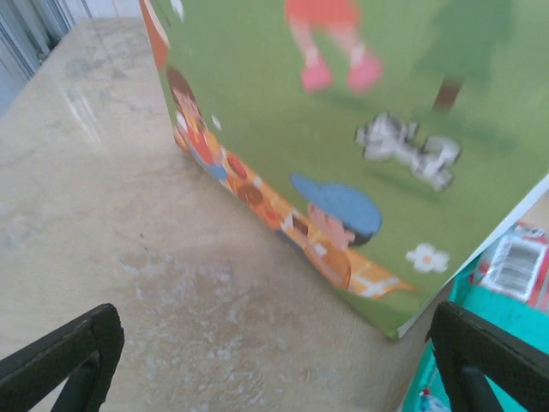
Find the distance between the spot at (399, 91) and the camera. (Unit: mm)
79 mm
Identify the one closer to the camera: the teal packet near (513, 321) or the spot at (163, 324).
The teal packet near (513, 321)
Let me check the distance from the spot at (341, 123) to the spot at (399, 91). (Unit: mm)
20 mm
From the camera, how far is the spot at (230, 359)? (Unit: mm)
170 mm
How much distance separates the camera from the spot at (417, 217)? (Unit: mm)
103 mm
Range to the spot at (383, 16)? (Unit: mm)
70 mm
